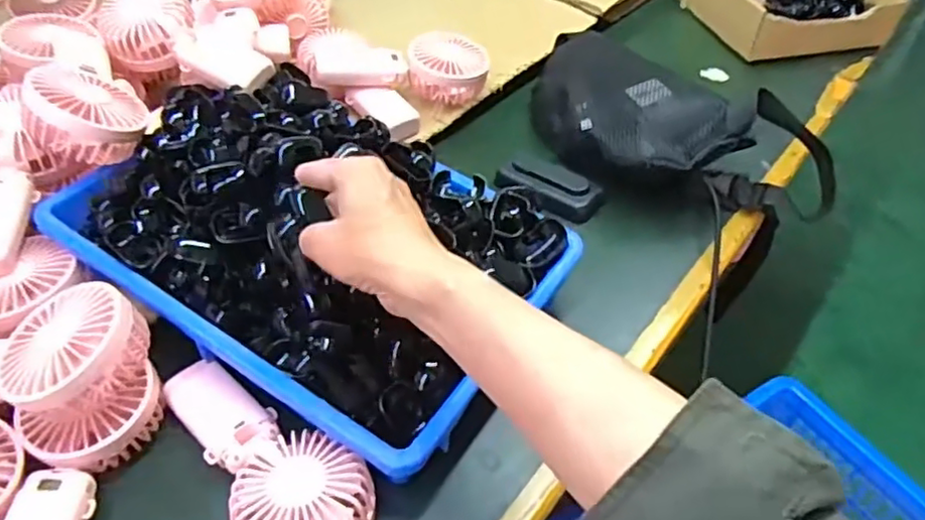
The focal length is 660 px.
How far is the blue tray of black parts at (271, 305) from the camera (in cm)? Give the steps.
Edges: (65, 188), (446, 446)
Real size ≈ 35.6 cm
Apparent size = √((446 − 65)² + (446 − 188)²) = 460 px
Distance from the camera = focal length × real size / apparent size = 660 × 35.6 / 460 = 51.1 cm
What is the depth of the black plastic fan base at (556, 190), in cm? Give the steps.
Edges: (503, 165), (598, 209)
Real size ≈ 10.3 cm
Apparent size = √((598 − 503)² + (209 − 165)²) = 105 px
Distance from the camera = focal length × real size / apparent size = 660 × 10.3 / 105 = 64.7 cm
